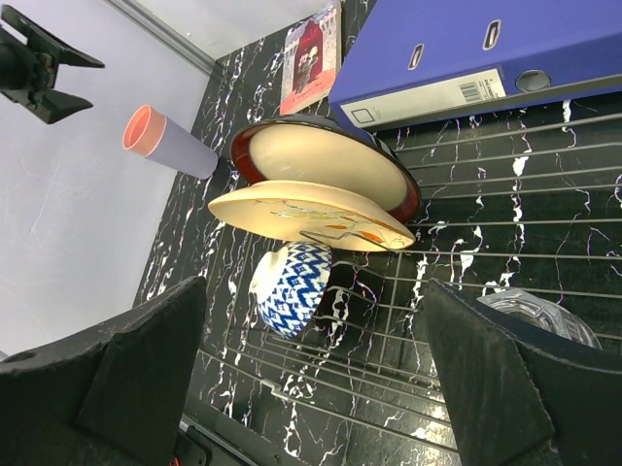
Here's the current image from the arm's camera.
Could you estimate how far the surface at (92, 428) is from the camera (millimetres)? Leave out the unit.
75
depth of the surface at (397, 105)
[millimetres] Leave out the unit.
442
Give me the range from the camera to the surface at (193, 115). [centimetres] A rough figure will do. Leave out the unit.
91
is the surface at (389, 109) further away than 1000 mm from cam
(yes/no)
No
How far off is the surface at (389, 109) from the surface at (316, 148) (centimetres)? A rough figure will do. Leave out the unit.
15
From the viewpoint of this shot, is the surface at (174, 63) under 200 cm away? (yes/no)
Yes
